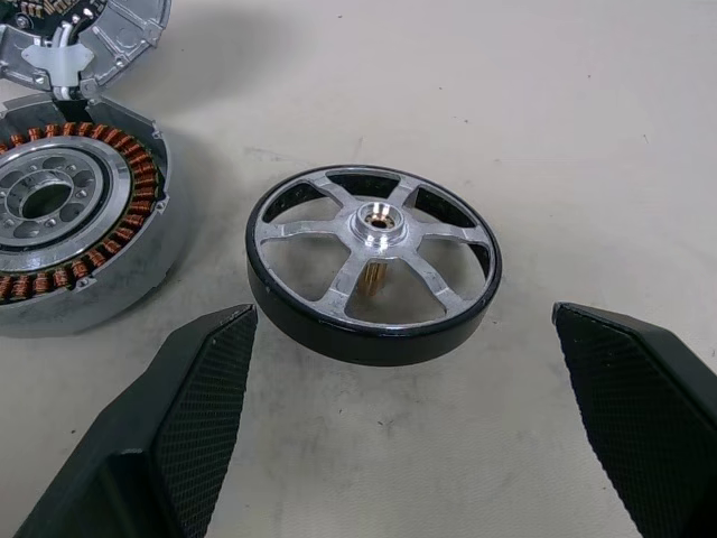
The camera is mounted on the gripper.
The camera sees the spot at column 411, row 509 at a depth of 126 mm.
Between the spot at column 415, row 395 and the spot at column 217, row 177, the greater distance from the camera belongs to the spot at column 217, row 177.
From the viewpoint of this photo, the spot at column 695, row 465 is 61 mm away.
